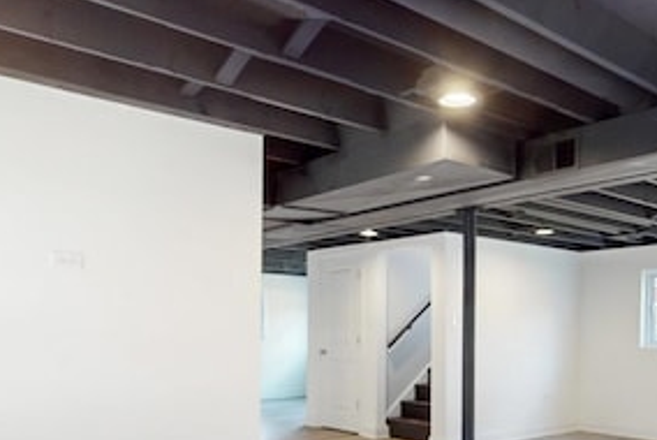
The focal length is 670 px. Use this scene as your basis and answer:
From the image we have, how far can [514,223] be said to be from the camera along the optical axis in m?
6.89

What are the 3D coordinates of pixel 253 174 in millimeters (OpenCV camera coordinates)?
(-391, -231, 4013)

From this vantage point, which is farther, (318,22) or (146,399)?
(146,399)

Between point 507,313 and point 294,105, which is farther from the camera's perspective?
point 507,313

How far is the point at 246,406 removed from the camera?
12.6ft

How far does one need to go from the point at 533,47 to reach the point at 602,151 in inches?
39.2

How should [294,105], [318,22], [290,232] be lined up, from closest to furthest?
[318,22] < [294,105] < [290,232]

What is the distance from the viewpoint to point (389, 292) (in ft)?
28.2

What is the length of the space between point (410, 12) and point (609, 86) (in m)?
1.10

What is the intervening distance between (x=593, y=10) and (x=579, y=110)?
2.81 ft

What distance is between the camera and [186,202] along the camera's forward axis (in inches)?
150

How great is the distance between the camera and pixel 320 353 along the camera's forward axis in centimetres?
912

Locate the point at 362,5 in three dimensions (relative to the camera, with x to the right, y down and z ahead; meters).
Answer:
(0.15, -0.77, 2.62)

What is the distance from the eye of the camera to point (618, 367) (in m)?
7.87

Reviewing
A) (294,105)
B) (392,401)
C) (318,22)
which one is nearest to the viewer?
(318,22)

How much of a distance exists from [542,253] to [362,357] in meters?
2.61

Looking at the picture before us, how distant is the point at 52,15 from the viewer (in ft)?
9.66

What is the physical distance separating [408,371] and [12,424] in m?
5.91

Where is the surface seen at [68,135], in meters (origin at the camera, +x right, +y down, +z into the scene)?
(-1.18, -0.37, 3.55)

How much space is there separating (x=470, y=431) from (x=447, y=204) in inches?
64.0

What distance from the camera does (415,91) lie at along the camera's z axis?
3146 mm

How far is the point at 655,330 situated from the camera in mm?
7729

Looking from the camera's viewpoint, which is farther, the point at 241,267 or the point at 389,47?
the point at 241,267
